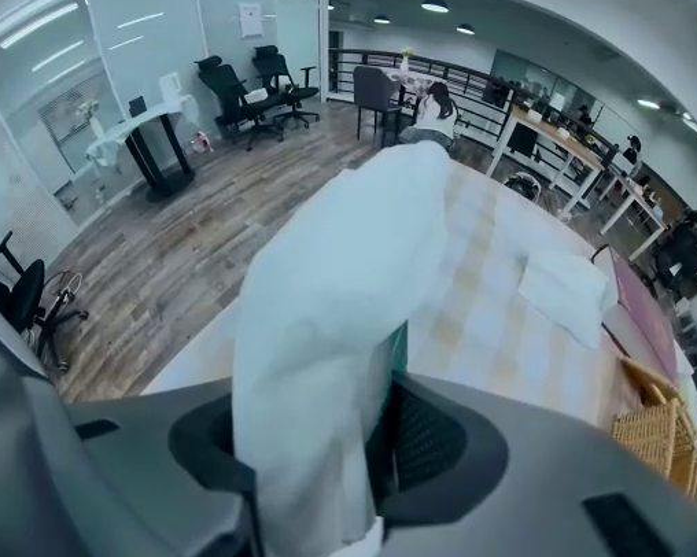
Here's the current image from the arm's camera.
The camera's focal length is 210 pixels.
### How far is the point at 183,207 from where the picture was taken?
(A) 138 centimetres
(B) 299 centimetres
(A) 138 centimetres

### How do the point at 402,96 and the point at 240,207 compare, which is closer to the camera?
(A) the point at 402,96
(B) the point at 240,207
(B) the point at 240,207

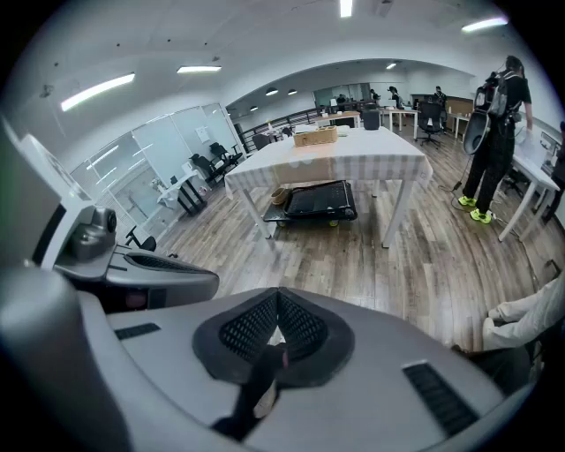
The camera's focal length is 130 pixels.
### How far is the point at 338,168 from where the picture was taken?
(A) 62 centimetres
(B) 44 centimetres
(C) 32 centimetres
(A) 62 centimetres

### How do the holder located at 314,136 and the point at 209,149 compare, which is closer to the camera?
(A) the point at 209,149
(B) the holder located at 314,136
(B) the holder located at 314,136

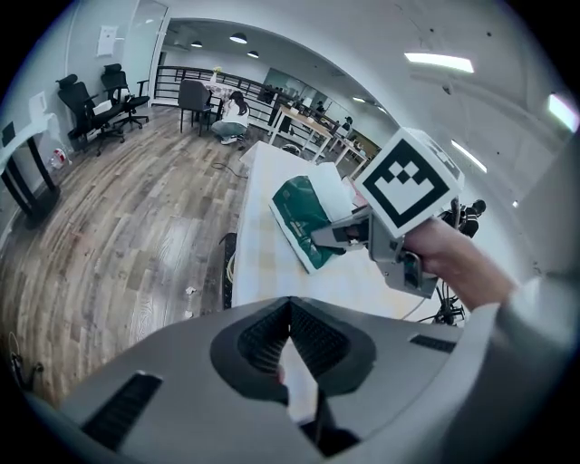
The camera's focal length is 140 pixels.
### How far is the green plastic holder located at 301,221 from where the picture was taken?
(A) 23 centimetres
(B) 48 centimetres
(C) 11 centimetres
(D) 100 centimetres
(A) 23 centimetres

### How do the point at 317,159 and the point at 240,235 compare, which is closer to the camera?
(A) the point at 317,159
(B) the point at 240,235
(B) the point at 240,235

